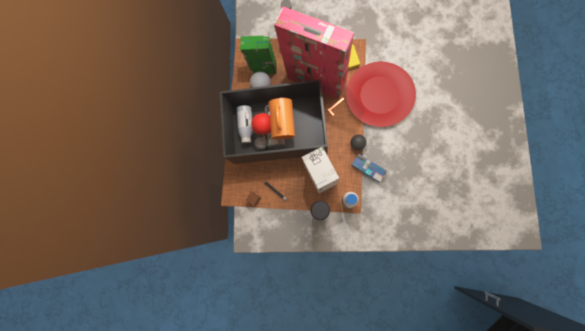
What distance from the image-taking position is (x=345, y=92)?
108.4 centimetres

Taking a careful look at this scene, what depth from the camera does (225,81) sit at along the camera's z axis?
79.29 inches

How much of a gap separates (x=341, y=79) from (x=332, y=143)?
0.708 ft

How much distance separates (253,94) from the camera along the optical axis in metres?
1.03

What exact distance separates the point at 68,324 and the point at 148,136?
1.60 meters

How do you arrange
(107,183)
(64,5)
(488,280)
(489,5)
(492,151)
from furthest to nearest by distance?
(488,280) → (489,5) → (492,151) → (107,183) → (64,5)

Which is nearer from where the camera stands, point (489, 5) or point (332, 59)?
point (332, 59)

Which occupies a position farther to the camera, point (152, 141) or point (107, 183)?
point (152, 141)

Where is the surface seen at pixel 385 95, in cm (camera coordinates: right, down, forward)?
(29.8, -22.3, 106.7)

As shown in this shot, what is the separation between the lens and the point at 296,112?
1086mm

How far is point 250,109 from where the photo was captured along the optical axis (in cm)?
107.3

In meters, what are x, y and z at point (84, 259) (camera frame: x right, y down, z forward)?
(-0.488, 0.221, 0.785)

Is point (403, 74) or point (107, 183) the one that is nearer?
point (107, 183)

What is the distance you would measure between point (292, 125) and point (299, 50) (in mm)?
205

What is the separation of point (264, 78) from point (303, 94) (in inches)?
5.20

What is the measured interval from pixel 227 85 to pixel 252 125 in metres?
1.17

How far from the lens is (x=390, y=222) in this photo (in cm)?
101.0

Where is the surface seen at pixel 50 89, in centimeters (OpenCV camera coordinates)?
(-50.7, -15.8, 70.3)

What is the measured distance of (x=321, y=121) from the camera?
1074mm

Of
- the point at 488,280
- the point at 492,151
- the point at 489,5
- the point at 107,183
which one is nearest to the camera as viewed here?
the point at 107,183

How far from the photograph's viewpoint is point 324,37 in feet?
2.56

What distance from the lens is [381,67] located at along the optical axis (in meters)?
1.07

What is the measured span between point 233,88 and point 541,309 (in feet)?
5.47
